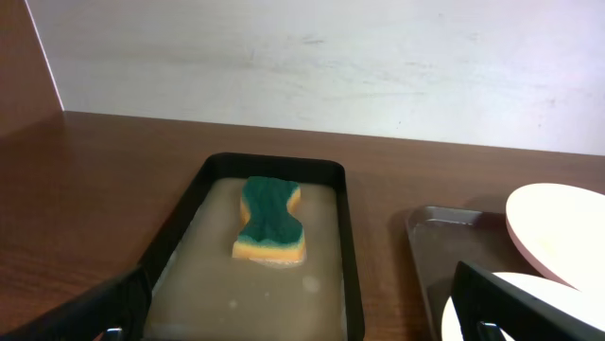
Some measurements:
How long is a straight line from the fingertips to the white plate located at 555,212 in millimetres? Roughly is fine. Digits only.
440
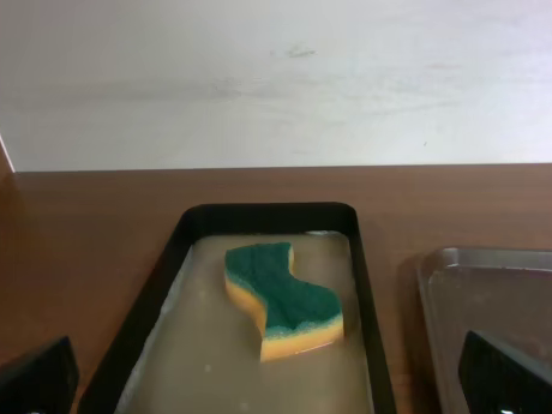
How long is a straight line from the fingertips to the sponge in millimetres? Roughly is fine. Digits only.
219
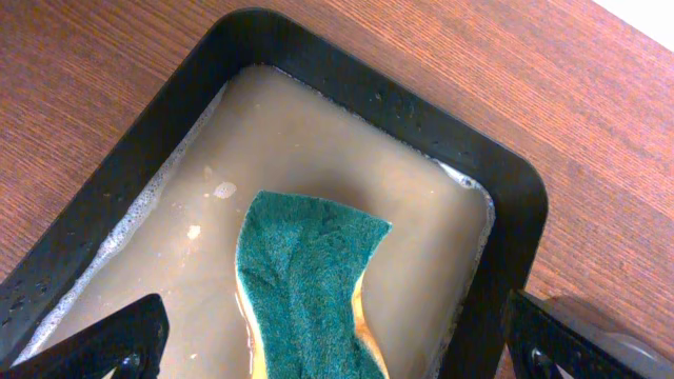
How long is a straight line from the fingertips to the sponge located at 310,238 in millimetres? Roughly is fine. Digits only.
63
